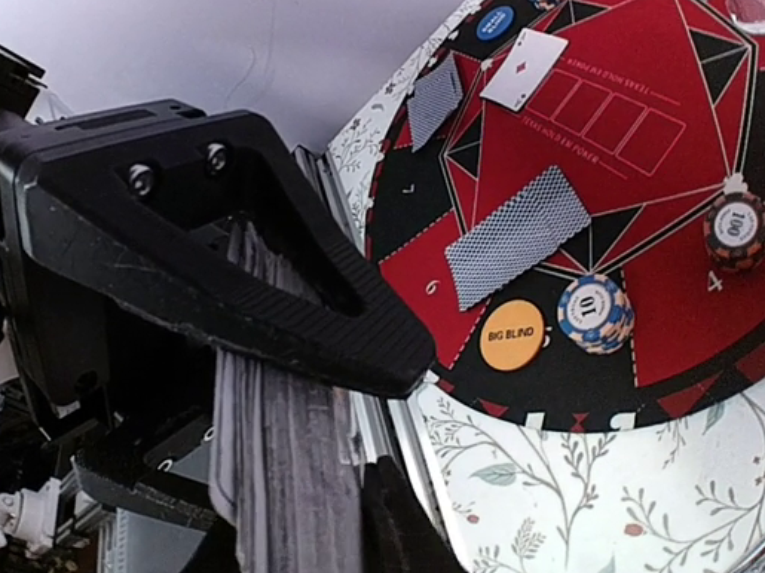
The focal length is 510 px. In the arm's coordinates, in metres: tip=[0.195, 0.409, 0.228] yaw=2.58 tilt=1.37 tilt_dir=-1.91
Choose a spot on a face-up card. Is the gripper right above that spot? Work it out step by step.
Face-up card: pixel (536, 51)
Spot straight below the gripper: (631, 522)
Offset right in the picture: about 0.088 m (as if seen from straight overhead; perspective puts the point's pixel left of the landing spot)
Offset up in the picture: about 0.378 m
Picture right, in the arm's axes = (cos(yaw), sin(yaw)) = (cos(2.58), sin(2.58)) = (-0.846, 0.533)
Picture up, in the arm's axes = (-sin(yaw), cos(yaw)) = (-0.533, -0.846)
Move = offset right * picture right + offset up * picture up = 0.088 * (-0.846, 0.533) + 0.378 * (-0.533, -0.846) = (-0.276, -0.273) m
New position = tip + move = (0.195, 0.409) + (-0.276, -0.273) = (-0.081, 0.136) m
Length of the move = sqrt((-0.276)^2 + (-0.273)^2) = 0.388 m
Lined up (within 0.02 m)? 0.388 >= 0.02, so no
